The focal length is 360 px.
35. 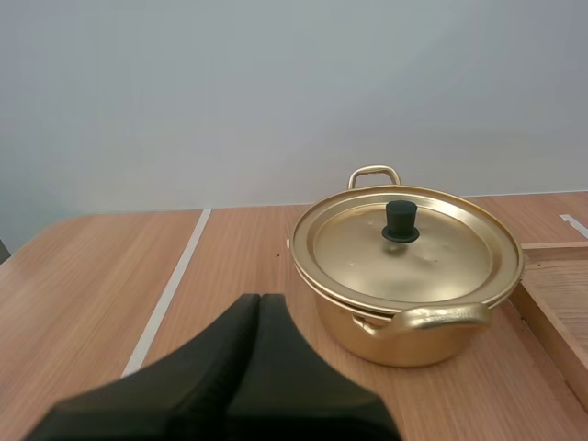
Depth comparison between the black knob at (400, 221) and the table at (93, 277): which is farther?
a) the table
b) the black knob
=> a
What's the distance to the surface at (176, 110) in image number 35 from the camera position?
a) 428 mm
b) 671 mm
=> a
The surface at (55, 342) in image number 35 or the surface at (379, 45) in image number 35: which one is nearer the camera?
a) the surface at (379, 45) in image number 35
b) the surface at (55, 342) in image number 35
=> b
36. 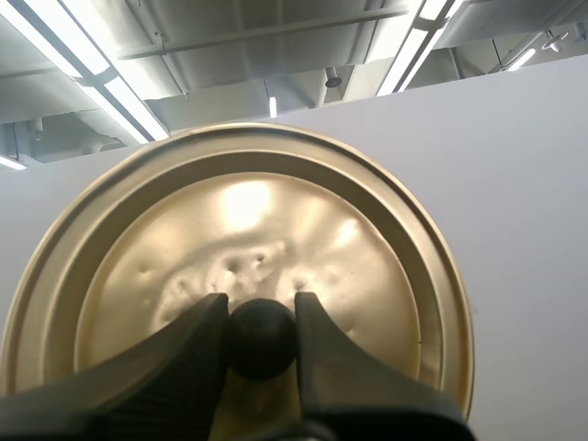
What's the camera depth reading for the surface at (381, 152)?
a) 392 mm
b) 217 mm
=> a
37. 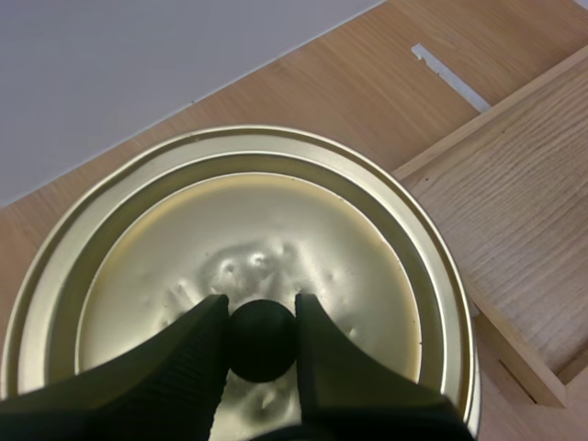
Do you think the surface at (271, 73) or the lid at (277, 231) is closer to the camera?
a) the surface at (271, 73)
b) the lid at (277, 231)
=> b
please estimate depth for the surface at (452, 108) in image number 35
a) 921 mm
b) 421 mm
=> b
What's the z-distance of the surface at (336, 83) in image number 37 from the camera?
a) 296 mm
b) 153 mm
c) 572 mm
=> a
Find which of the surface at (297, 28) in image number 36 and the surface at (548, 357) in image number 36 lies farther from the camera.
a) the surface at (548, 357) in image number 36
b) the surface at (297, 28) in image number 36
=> b
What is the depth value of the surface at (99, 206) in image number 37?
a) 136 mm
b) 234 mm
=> a
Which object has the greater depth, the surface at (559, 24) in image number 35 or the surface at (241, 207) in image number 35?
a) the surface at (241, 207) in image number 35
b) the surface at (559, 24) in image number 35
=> a
